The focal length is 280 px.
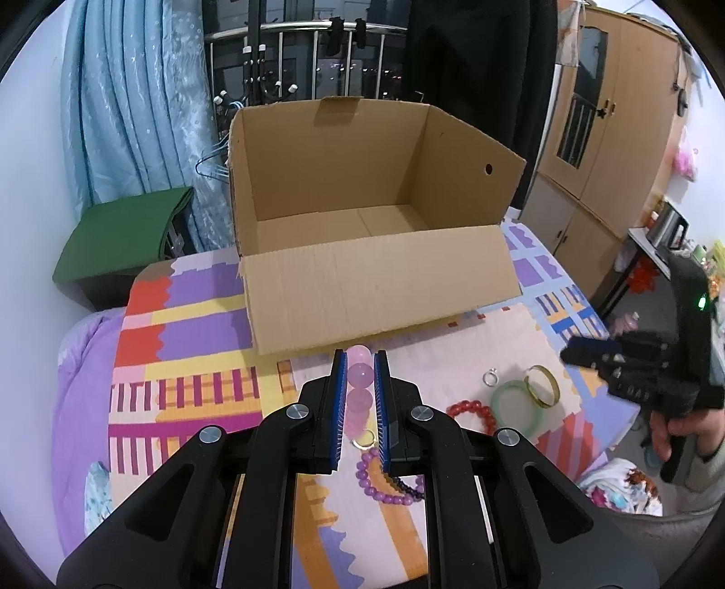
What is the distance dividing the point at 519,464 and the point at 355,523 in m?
0.231

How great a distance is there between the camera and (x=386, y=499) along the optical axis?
8.41 inches

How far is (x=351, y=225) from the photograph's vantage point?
476mm

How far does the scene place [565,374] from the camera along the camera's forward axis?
0.311 meters

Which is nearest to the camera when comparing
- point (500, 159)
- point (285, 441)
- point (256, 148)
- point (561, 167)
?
point (285, 441)

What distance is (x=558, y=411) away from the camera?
27.6cm

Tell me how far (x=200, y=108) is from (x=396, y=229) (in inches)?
28.91

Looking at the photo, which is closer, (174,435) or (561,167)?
(174,435)

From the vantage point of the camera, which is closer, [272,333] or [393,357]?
[272,333]

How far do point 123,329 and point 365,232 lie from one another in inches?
16.73

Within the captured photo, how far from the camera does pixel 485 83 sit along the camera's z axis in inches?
21.34

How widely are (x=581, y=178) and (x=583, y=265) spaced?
0.473m

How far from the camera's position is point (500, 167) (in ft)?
0.949

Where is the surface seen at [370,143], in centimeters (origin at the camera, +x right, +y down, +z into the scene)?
(2.1, -25.2, 41.6)

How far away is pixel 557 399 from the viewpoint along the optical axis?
0.287 meters

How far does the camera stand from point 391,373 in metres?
0.309

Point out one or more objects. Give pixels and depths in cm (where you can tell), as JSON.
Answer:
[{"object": "purple bead bracelet", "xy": [381, 476]}, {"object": "colourful patchwork cloth", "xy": [181, 363], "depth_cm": 28.9}, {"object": "open cardboard box", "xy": [376, 281], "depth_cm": 26.3}, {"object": "red bead bracelet", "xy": [471, 408]}, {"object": "pink bead bracelet", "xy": [359, 385]}, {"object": "gold bangle", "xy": [542, 385]}]

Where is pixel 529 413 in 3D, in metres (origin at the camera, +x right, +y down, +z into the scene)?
(0.213, 0.146, 0.277)
